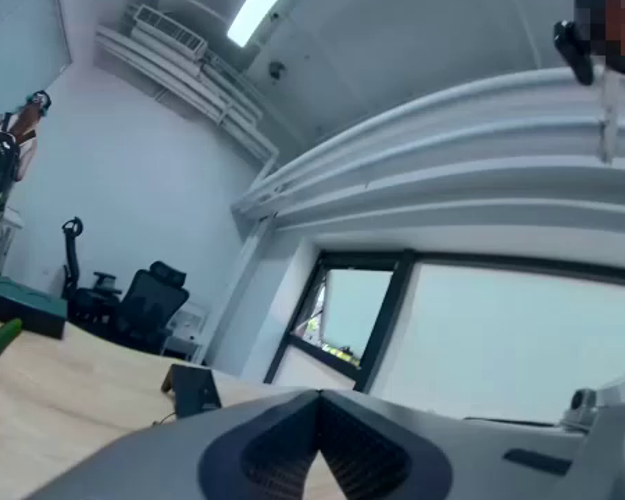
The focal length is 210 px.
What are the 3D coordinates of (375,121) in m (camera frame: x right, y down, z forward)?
(0.287, -0.609, 0.914)

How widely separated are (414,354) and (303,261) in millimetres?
1182

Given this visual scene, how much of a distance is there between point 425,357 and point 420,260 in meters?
0.61

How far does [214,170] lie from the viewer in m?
2.41

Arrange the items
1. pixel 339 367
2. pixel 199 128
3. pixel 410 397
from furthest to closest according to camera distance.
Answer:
1. pixel 199 128
2. pixel 339 367
3. pixel 410 397

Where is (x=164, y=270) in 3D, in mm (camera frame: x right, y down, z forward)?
(-1290, 134, 1616)

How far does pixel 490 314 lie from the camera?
842 millimetres

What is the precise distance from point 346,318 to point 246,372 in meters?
0.95

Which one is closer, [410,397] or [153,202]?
[410,397]

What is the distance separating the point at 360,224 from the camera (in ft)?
4.75

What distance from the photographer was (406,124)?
0.83 m

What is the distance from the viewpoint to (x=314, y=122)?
243.3cm

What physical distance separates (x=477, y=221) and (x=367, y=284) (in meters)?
0.94

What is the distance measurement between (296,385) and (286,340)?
400 millimetres

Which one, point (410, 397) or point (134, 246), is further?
point (134, 246)

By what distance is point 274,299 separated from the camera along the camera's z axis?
168.5 centimetres

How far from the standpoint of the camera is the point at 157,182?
200.4 centimetres

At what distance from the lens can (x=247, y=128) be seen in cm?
221.8

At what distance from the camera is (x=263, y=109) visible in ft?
7.91

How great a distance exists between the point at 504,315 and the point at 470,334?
0.20m

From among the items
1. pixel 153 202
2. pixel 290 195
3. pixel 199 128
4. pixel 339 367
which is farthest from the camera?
pixel 199 128

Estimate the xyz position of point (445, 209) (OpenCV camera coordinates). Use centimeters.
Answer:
(71.0, -24.3, 103.4)

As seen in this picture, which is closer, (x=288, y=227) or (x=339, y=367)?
(x=339, y=367)
